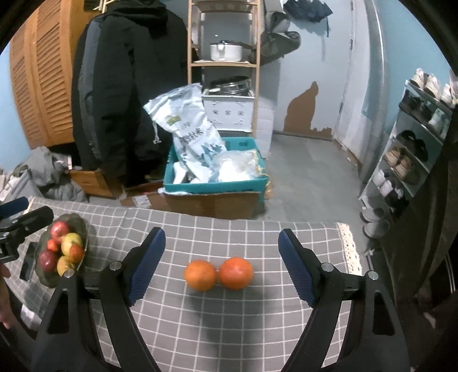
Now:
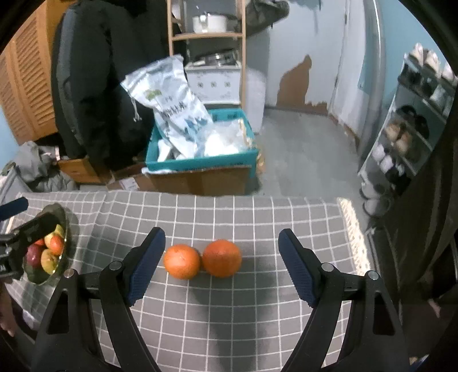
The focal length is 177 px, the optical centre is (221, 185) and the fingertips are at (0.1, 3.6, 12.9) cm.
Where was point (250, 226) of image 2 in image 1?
[260, 246]
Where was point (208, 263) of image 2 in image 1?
[223, 277]
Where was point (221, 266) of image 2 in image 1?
[234, 279]
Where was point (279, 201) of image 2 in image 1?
[286, 225]
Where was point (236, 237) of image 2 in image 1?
[247, 256]
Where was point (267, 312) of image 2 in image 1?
[273, 320]
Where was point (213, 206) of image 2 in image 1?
[228, 227]
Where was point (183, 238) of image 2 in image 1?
[201, 255]
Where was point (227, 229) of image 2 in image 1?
[240, 249]
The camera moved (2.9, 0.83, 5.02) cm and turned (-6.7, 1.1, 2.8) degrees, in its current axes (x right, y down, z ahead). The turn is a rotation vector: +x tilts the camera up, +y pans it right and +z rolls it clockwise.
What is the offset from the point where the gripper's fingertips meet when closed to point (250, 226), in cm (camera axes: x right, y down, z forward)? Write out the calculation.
Match in image 1: (260, 246)
Lens distortion: small
With the camera's turn undone = (260, 246) rotated by (6.7, -1.1, -2.8) degrees = (258, 222)
Parallax in x = 258 − 250 = 8 px, too small to triangulate
Depth ≈ 34.2 cm
Right of the camera ≈ 5.7 cm
Down from the camera ≈ 8.2 cm
From the fingertips = (right, down, depth) − fingertips = (5.7, 8.2, 34.2) − (0.1, 3.6, 12.9) = (5.6, 4.6, 21.3) cm
Between the fingers? no
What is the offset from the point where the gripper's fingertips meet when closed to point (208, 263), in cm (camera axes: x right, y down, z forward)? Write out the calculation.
Match in image 1: (223, 277)
Lens distortion: too large to triangulate
Depth ≈ 26.4 cm
Right of the camera ≈ -2.1 cm
Down from the camera ≈ 12.6 cm
From the fingertips = (right, down, depth) − fingertips = (-2.1, 12.6, 26.4) − (0.1, 3.6, 12.9) = (-2.2, 9.0, 13.5) cm
Between the fingers? no
